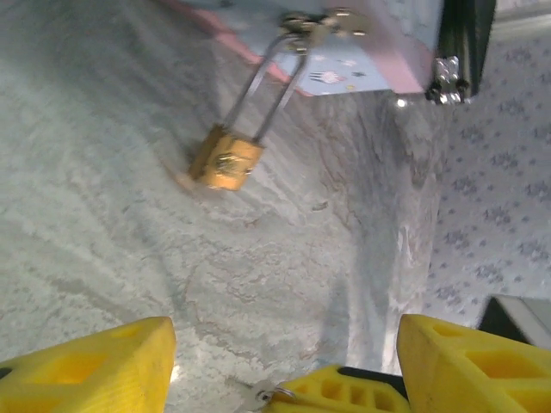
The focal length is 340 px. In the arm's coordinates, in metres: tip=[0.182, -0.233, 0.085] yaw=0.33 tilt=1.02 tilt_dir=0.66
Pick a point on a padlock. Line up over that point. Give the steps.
Padlock: at (225, 158)
Going straight down, the gripper lands at: (129, 279)
Offset right in the picture ~ 0.036 m
Offset up in the picture ~ 0.047 m
Picture right, in the arm's axes = (cos(yaw), sin(yaw)) = (cos(0.33), sin(0.33)) = (0.946, 0.324)
Picture up, in the arm's axes = (-sin(yaw), cos(yaw)) = (-0.324, 0.946)
Move = offset right * picture right + offset up * picture up = 0.036 * (0.946, 0.324) + 0.047 * (-0.324, 0.946) = (0.019, 0.056) m
Goal = tip + move = (0.182, -0.233) + (0.019, 0.056) = (0.201, -0.177) m
Distance to move = sqrt(0.019**2 + 0.056**2) = 0.059 m
Lined up to begin with (within 0.02 m)? 0.059 >= 0.02, so no
